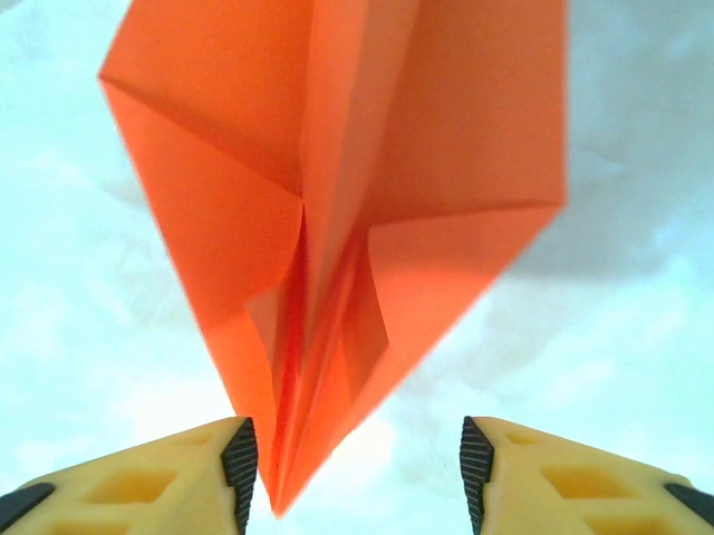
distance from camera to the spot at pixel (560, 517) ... 56 mm.
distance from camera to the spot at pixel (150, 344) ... 137 mm.
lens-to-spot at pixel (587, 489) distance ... 71 mm.
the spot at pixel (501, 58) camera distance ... 114 mm.
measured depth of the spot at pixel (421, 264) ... 120 mm.
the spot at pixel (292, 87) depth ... 109 mm.
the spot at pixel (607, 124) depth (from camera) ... 118 mm.
